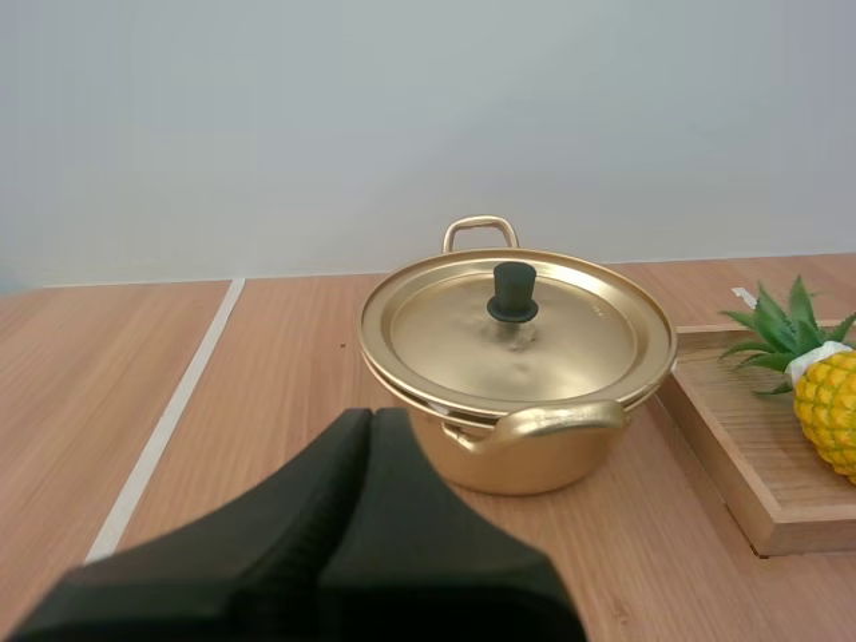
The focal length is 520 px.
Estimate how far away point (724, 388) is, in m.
0.334
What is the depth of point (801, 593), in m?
0.229
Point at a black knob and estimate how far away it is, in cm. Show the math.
Pixel: (512, 292)
Opposite edges: (512, 262), (512, 323)
Size in pixels = 323 - 262 = 61 px
Physical size ≈ 3.2 cm
Depth = focal length × physical size / size in pixels = 520 × 3.2 / 61 = 27.3 cm
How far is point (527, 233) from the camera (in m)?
0.483
